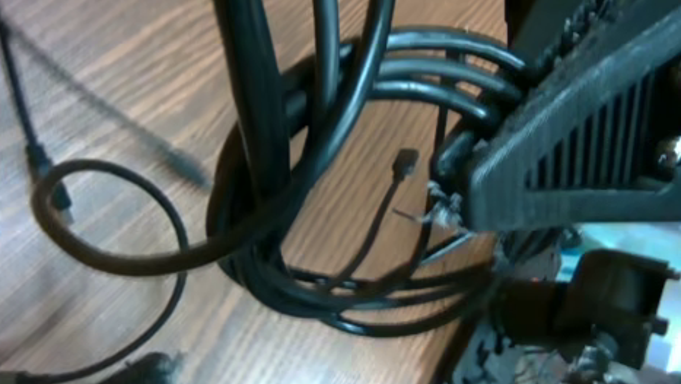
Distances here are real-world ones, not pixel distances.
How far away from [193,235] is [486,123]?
0.906 ft

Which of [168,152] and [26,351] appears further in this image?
[168,152]

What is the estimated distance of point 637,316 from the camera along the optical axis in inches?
12.70

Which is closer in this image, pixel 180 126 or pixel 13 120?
pixel 13 120

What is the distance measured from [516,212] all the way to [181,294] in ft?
0.905

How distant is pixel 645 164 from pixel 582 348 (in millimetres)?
277

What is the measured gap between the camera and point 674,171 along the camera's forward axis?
11.2 centimetres

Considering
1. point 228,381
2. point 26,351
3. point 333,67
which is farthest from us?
point 228,381

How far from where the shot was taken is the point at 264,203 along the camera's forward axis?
0.298 feet

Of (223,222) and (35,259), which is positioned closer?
(223,222)

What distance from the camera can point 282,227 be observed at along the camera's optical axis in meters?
0.094

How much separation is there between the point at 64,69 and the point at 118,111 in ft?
0.125

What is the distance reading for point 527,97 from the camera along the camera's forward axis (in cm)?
10.0

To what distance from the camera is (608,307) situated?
334 millimetres

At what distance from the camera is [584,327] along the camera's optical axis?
0.341 meters

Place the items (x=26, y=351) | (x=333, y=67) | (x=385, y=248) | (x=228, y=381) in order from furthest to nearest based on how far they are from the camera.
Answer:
(x=385, y=248) > (x=228, y=381) > (x=26, y=351) > (x=333, y=67)

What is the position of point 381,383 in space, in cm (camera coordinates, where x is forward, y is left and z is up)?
(39.8, -3.5, -16.4)

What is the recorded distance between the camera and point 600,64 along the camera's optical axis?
0.311ft

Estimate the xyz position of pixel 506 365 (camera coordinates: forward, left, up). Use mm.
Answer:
(435, -159, -166)

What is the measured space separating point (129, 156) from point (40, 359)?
0.132m

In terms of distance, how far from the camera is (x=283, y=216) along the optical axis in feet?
0.298

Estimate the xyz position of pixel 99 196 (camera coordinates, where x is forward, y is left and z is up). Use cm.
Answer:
(31.1, 15.1, -0.3)

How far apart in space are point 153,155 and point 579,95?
0.967 ft
